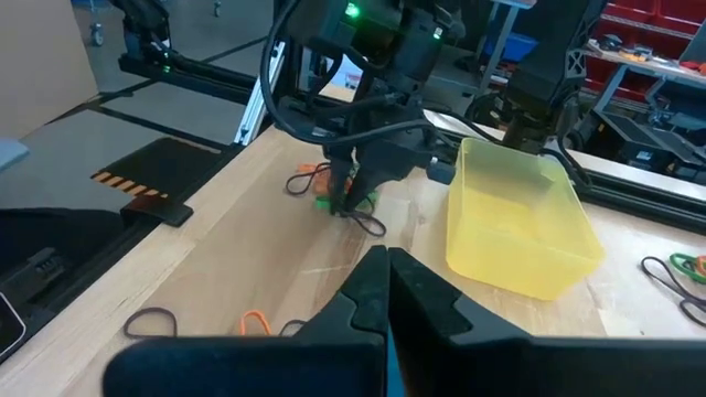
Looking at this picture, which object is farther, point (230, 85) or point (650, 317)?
point (230, 85)

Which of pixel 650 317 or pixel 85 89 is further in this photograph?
pixel 85 89

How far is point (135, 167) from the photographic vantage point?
1682 millimetres

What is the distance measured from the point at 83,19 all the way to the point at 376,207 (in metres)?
3.40

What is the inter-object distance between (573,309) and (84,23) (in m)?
3.57

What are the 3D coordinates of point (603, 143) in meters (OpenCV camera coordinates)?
(1.384, -0.313, 1.971)

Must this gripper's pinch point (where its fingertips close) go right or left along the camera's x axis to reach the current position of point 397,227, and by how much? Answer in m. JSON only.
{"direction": "right", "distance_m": 0.036}

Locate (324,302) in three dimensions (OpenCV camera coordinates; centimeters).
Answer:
(-2.4, 8.4, 29.5)

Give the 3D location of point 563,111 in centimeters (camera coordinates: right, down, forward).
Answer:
(26.8, -11.3, 45.6)

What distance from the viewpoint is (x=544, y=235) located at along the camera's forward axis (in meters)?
0.42

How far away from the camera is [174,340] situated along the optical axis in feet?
0.12

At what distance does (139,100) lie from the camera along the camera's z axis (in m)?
2.24

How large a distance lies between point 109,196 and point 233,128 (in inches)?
32.94

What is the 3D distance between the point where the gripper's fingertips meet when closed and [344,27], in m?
0.21

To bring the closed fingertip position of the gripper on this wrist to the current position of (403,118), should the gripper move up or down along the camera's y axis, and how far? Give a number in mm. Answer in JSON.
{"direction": "up", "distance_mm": 89}

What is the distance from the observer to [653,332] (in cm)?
33.6

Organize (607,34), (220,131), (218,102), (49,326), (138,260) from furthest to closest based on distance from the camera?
(607,34) → (218,102) → (220,131) → (138,260) → (49,326)

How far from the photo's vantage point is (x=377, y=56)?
0.29 meters

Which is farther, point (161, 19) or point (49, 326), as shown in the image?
point (161, 19)

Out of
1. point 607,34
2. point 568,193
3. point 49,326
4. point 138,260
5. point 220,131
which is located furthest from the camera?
point 607,34

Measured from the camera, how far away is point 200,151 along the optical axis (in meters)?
1.88

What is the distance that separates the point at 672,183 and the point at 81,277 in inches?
33.22

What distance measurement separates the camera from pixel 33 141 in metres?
1.73

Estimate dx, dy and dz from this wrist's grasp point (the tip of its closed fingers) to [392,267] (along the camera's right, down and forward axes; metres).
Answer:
(-0.001, -0.002, -0.019)

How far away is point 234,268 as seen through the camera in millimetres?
305

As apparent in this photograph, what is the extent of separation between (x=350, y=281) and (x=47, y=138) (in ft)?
7.56

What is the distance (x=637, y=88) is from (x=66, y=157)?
160.19 inches
